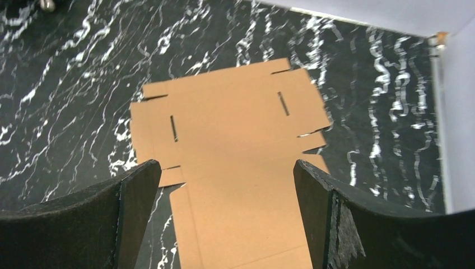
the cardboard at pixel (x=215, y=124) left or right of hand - Left
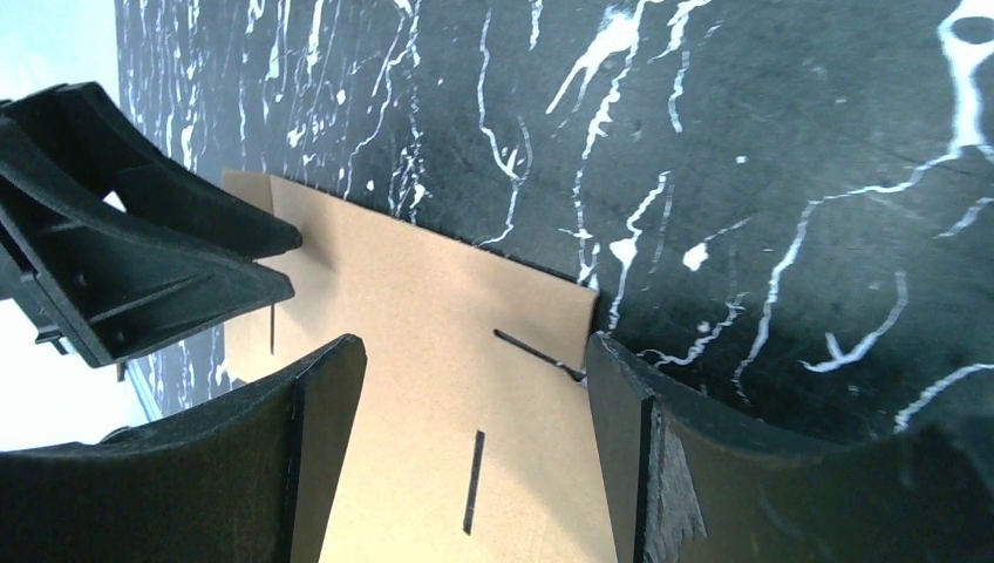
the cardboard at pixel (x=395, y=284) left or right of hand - Left
